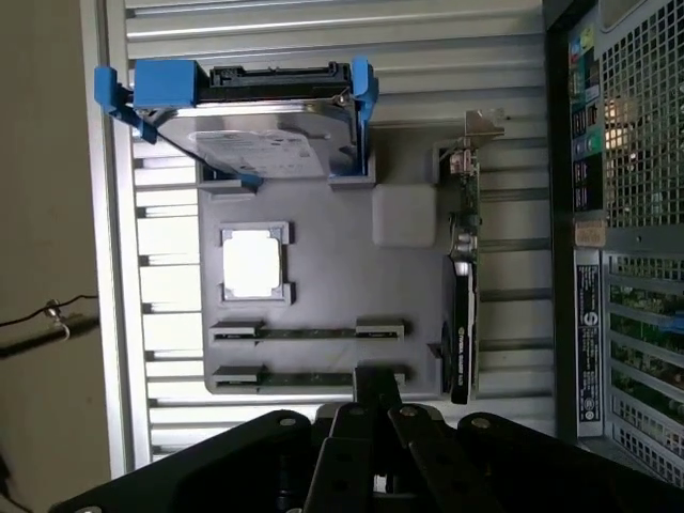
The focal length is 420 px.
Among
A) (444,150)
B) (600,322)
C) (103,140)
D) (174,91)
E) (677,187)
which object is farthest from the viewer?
(103,140)

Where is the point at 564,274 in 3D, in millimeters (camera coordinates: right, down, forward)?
(168, 10, 314)

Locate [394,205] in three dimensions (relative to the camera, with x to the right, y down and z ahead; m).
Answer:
(0.024, -0.025, 0.186)

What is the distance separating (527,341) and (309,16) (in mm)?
311

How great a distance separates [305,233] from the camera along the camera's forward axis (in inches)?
12.90

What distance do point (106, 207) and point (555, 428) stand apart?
1.312 feet

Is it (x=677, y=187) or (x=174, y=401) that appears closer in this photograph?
(x=677, y=187)

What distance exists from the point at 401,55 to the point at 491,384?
27.2cm

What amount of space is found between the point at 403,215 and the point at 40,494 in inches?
67.26

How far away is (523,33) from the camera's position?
1.061 feet

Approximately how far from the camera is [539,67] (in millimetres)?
324

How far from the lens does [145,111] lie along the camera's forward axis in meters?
0.186

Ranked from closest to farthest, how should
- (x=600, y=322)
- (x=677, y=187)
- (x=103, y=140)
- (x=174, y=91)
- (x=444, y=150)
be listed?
1. (x=174, y=91)
2. (x=677, y=187)
3. (x=444, y=150)
4. (x=600, y=322)
5. (x=103, y=140)

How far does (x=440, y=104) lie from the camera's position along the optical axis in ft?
1.081

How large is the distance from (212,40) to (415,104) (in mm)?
171

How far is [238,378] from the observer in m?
0.313

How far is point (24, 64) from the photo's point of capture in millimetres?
1278

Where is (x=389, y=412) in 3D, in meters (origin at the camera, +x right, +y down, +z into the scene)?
(0.013, 0.041, 0.113)

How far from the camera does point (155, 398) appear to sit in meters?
0.351

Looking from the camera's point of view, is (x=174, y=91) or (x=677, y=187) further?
(x=677, y=187)

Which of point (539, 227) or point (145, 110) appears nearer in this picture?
point (145, 110)

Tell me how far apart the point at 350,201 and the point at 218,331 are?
0.457 feet

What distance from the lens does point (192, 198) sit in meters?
0.339
